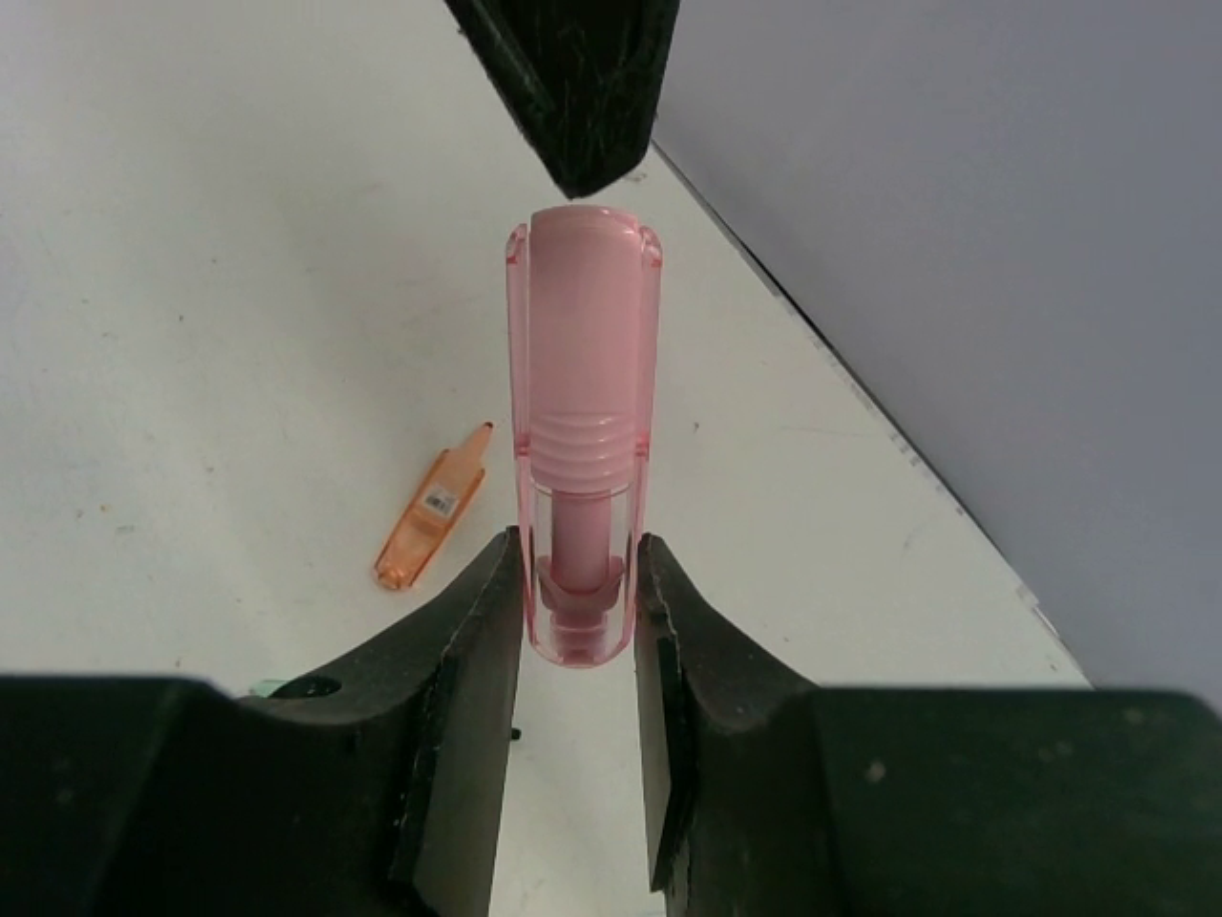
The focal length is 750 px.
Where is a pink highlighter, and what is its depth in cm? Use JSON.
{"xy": [583, 268], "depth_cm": 12.3}
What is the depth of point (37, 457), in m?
0.325
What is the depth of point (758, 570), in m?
0.459
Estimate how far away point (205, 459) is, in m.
0.356
